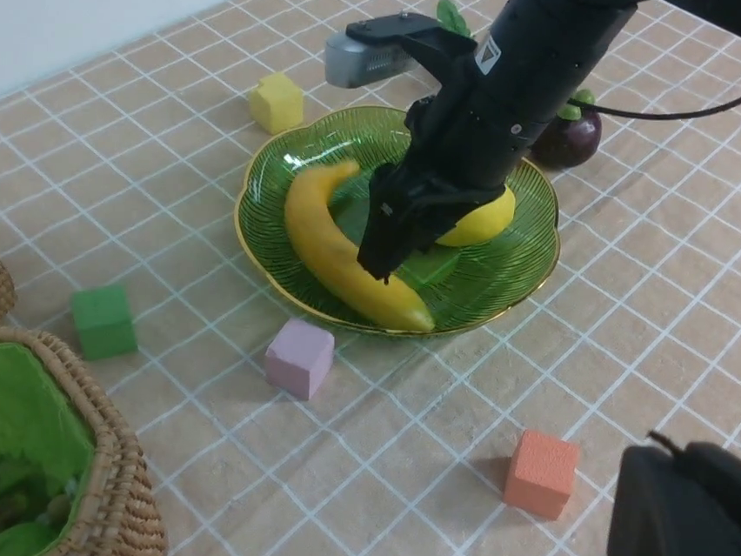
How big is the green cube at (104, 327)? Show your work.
Real size ≈ 4.7 cm
Opposite edges: (97, 289), (110, 356)
Size in pixels = √((110 - 97)² + (356 - 289)²) = 68 px
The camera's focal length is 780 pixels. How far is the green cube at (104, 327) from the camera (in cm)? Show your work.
Distance = focal length × real size / size in pixels = 780 × 4.7 / 68 = 53.9 cm
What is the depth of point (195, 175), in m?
0.668
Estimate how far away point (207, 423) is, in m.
0.517
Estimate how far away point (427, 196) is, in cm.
46.1
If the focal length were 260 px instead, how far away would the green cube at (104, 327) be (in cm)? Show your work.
Distance = focal length × real size / size in pixels = 260 × 4.7 / 68 = 18.0 cm
